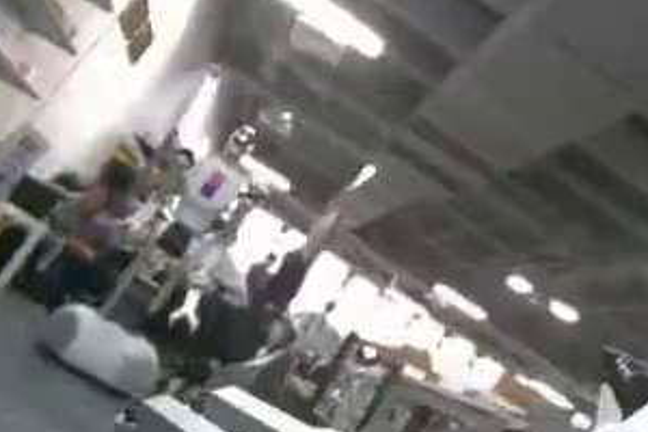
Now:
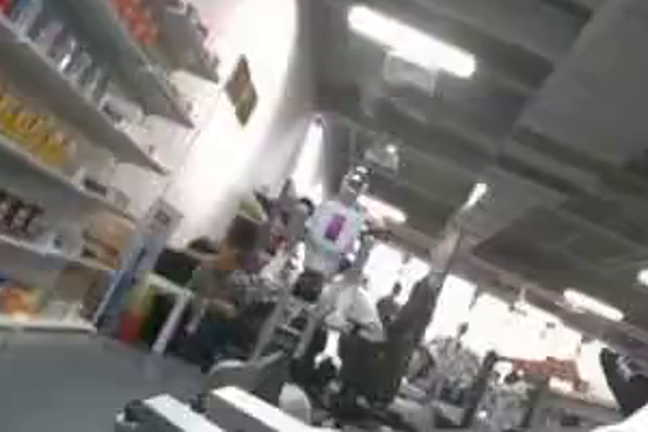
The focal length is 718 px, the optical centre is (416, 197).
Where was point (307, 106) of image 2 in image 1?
[205, 56]
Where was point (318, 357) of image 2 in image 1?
[174, 314]
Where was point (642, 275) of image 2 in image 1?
[510, 280]
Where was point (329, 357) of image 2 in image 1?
[185, 315]
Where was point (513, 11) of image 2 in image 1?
[427, 2]
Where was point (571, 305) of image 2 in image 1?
[439, 299]
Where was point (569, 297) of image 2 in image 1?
[438, 290]
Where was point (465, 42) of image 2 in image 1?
[376, 22]
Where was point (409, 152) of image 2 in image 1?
[303, 122]
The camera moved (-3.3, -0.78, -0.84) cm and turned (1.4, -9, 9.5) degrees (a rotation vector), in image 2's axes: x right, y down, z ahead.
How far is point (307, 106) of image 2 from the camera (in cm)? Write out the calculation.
Match in image 1: (205, 56)
Lens distortion: small
Without the rotation = (205, 56) rotated by (-1.4, 9, -9.5) degrees = (305, 105)
Disparity in x = 305 − 307 = -2 px, too small to triangulate
Estimated depth ≈ 983.4 cm
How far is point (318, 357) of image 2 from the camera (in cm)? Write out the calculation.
Match in image 1: (174, 314)
Lens distortion: small
Without the rotation = (174, 314) rotated by (-1.4, 9, -9.5) degrees = (316, 355)
Disparity in x = 316 − 318 = -2 px, too small to triangulate
Estimated depth ≈ 441.5 cm
